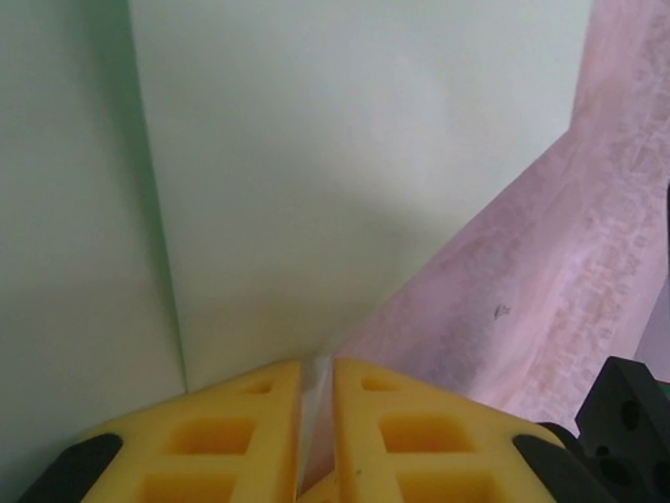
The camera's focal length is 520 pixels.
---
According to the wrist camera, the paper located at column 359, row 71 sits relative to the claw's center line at 5 cm up.
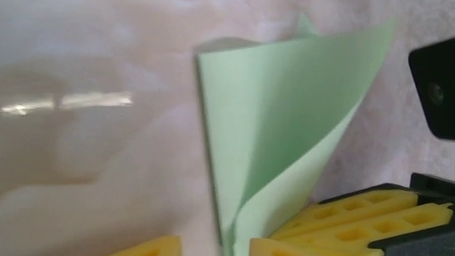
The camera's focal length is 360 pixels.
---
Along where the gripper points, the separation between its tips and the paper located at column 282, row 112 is 6 cm.
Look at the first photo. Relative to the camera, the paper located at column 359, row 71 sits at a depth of 9 cm.
